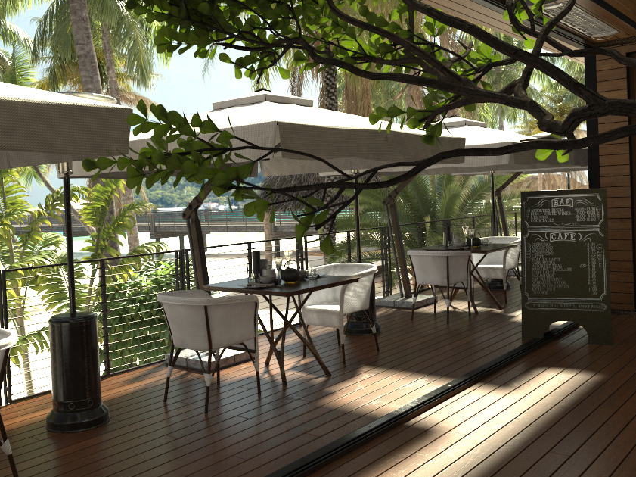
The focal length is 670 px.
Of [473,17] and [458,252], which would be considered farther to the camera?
[458,252]

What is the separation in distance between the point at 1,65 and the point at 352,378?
110ft

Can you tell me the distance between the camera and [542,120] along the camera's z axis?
2.29 feet

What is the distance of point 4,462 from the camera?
3818mm

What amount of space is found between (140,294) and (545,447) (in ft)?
28.9

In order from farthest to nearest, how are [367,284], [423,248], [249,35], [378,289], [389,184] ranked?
[378,289] → [423,248] → [367,284] → [249,35] → [389,184]

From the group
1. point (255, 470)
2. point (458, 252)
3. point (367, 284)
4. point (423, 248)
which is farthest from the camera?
point (423, 248)

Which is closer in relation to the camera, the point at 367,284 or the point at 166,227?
the point at 367,284

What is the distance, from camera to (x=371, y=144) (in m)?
4.53

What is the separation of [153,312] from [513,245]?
617 centimetres

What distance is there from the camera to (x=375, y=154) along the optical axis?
458 centimetres

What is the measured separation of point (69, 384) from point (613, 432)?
332 cm

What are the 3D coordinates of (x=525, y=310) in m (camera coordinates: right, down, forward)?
(1.95, 0.68, 6.42)

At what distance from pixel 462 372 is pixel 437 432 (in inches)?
54.4

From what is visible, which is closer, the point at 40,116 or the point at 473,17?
the point at 40,116

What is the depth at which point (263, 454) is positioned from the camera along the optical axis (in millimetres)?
3813

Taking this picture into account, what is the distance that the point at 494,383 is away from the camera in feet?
16.5

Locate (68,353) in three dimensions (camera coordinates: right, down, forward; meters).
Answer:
(-1.60, 0.73, 4.29)

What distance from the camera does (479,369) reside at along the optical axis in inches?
210

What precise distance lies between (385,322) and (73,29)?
854 centimetres

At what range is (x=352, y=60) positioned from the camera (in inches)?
40.3

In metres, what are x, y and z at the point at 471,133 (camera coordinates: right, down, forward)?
(1.64, -1.12, 7.19)

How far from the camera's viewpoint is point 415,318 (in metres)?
7.69
